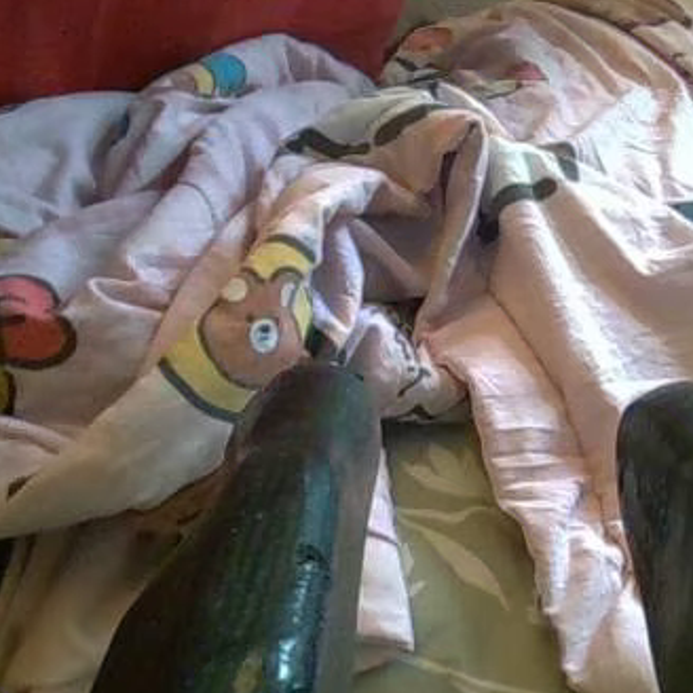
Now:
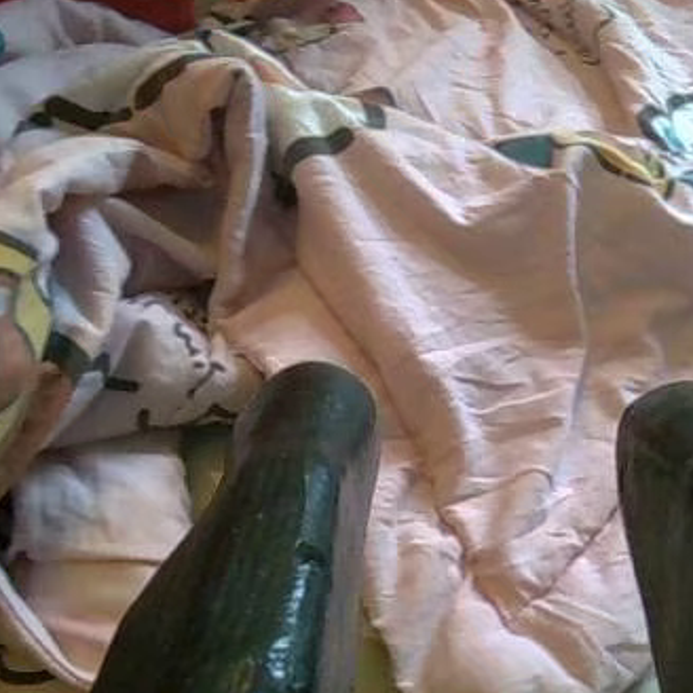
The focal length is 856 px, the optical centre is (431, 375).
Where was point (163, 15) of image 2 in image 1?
[362, 59]
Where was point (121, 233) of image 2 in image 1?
[359, 249]
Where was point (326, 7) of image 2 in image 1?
[511, 64]
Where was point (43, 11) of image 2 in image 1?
[275, 50]
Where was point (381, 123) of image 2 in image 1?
[575, 176]
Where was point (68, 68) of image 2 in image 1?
[303, 102]
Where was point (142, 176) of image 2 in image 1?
[380, 202]
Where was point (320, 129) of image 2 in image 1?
[528, 178]
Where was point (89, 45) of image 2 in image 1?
[308, 82]
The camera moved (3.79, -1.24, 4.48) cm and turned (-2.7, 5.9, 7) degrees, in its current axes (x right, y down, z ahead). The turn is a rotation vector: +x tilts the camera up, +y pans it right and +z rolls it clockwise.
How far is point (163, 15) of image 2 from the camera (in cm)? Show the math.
Match in image 1: (362, 59)
Lens distortion: small
With the camera's turn undone = (362, 59) rotated by (2.7, -5.9, -7) degrees = (228, 24)
Shift in x = 228 - 163 = 65 px
Pixels from centre = 228 - 431 = -203 px
Depth = (focal length * move right - pixels from centre * move ahead) / shift = (856 * 3.79 - (-203) * 4.48) / 65 = (3244.24 - (-909.44)) / 65 = 4153.68 / 65 = 63.9 cm
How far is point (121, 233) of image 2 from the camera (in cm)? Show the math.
Match in image 1: (359, 249)
Lens distortion: small
With the camera's turn undone = (359, 249) rotated by (2.7, -5.9, -7) degrees = (251, 221)
Shift in x = 251 - 121 = 130 px
Pixels from centre = 251 - 431 = -180 px
Depth = (focal length * move right - pixels from centre * move ahead) / shift = (856 * 3.79 - (-180) * 4.48) / 130 = (3244.24 - (-806.4)) / 130 = 4050.64 / 130 = 31.2 cm
